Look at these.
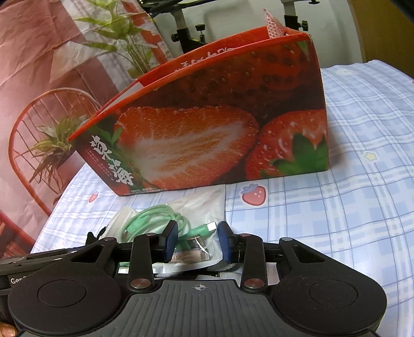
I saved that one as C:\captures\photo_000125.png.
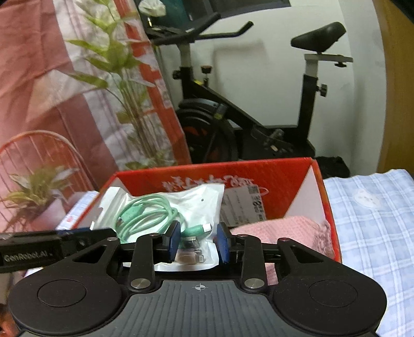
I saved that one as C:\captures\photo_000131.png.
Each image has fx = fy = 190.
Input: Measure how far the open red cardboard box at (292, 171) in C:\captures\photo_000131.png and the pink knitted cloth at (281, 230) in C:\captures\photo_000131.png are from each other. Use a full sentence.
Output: From the open red cardboard box at (292, 171) in C:\captures\photo_000131.png to the pink knitted cloth at (281, 230) in C:\captures\photo_000131.png it is 7.7 cm.
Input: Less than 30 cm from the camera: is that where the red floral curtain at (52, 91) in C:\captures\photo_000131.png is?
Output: no
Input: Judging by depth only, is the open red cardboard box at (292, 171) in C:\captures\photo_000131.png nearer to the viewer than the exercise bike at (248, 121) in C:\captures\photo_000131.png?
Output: yes
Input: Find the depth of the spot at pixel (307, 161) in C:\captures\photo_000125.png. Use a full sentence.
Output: The camera sees the spot at pixel (307, 161) in C:\captures\photo_000125.png at a depth of 15.5 cm.
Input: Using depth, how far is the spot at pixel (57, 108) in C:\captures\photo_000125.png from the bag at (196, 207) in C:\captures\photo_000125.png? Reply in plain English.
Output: Straight-line distance, the spot at pixel (57, 108) in C:\captures\photo_000125.png to the bag at (196, 207) in C:\captures\photo_000125.png: 63.0 cm.
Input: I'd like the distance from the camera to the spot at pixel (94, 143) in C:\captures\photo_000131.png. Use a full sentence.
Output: The spot at pixel (94, 143) in C:\captures\photo_000131.png has a depth from the camera of 59.6 cm.
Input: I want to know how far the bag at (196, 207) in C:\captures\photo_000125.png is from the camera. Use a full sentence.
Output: From the lens, the bag at (196, 207) in C:\captures\photo_000125.png is about 18.3 cm away.
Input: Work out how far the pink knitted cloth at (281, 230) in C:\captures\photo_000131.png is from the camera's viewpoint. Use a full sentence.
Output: The estimated depth of the pink knitted cloth at (281, 230) in C:\captures\photo_000131.png from the camera is 16.7 cm.
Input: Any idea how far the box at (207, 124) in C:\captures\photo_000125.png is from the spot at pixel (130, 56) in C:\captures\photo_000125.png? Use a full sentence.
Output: The straight-line distance between the box at (207, 124) in C:\captures\photo_000125.png and the spot at pixel (130, 56) in C:\captures\photo_000125.png is 78.5 cm.
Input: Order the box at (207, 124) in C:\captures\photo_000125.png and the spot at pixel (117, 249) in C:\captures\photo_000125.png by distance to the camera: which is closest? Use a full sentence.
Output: Of the two, the box at (207, 124) in C:\captures\photo_000125.png and the spot at pixel (117, 249) in C:\captures\photo_000125.png, the one nearest the camera is the spot at pixel (117, 249) in C:\captures\photo_000125.png.
